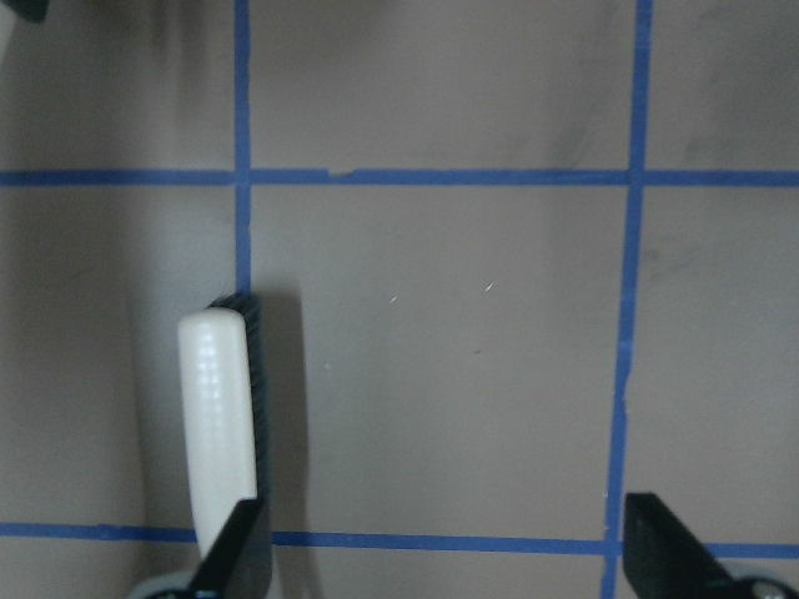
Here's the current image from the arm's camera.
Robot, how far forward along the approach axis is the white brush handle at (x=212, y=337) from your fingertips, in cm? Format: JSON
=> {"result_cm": 16.4}
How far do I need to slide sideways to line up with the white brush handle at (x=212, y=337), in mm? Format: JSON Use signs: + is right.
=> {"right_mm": -119}
